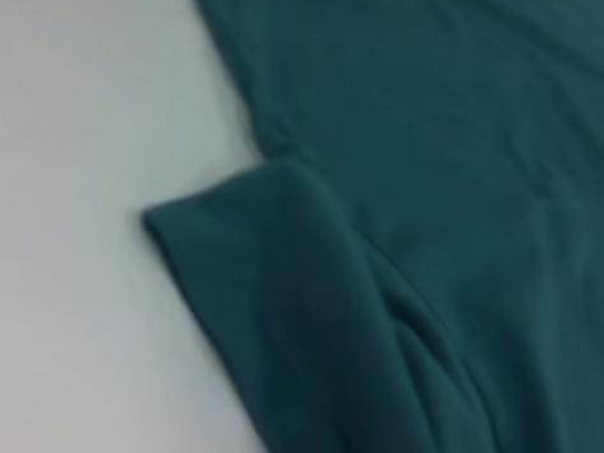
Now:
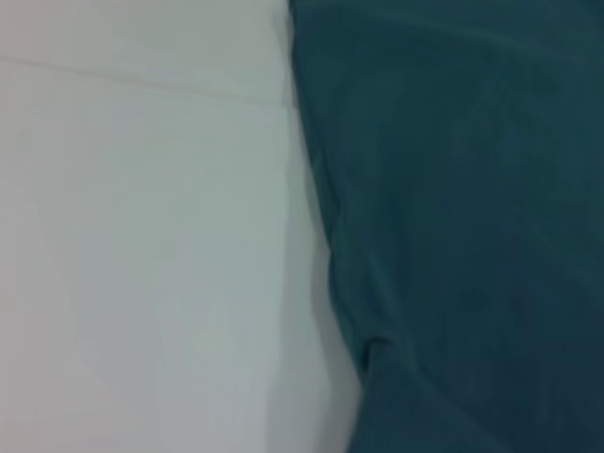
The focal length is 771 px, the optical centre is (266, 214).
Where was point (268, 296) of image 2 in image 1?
[217, 131]
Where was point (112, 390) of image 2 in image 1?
[129, 183]
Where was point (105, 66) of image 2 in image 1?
out of view
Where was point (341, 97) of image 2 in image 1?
[236, 8]
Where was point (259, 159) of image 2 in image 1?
[188, 47]
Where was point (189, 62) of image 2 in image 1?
out of view
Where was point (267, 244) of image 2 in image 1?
[208, 100]
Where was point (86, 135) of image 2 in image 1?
[58, 28]
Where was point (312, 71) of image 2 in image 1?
out of view
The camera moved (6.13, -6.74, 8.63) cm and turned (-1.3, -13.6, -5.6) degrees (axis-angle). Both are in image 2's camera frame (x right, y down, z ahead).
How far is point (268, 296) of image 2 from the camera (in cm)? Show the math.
Same point in image 1: (217, 131)
Lens distortion: small
With the camera's turn undone = (217, 131) rotated by (1.3, 13.6, 5.6) degrees = (411, 116)
Shift in y = 116 − 296 = -180 px
Pixels from centre = 116 − 214 = -98 px
Depth = (focal length × move down − pixels from centre × move ahead) ÷ shift = (771 × (-6.74) − (-98) × 8.63) ÷ (-180) = (-5196.54 − (-845.74)) ÷ (-180) = -4350.8 ÷ (-180) = 24.2 cm
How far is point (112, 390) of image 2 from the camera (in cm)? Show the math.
Same point in image 1: (129, 183)
Lens distortion: small
With the camera's turn undone = (129, 183) rotated by (1.3, 13.6, 5.6) degrees = (318, 162)
Shift in y = 162 − 390 = -228 px
Pixels from centre = 162 − 214 = -52 px
Depth = (focal length × move down − pixels from centre × move ahead) ÷ shift = (771 × (-6.74) − (-52) × 8.63) ÷ (-228) = (-5196.54 − (-448.76)) ÷ (-228) = -4747.78 ÷ (-228) = 20.8 cm
